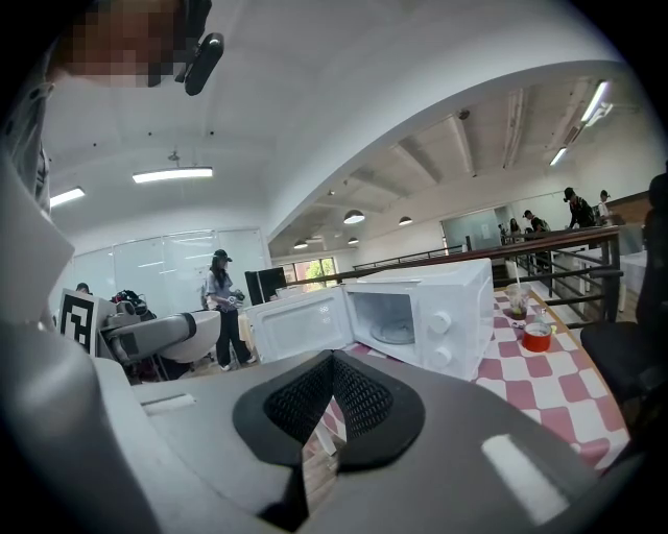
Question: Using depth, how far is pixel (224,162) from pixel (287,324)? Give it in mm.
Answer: 3584 millimeters

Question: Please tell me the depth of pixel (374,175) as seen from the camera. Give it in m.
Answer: 4.244 meters

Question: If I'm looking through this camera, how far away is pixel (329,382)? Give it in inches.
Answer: 3.9 inches

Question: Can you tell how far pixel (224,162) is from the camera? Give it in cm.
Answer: 236.6 centimeters

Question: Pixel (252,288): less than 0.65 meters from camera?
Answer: no

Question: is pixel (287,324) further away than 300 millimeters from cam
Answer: yes

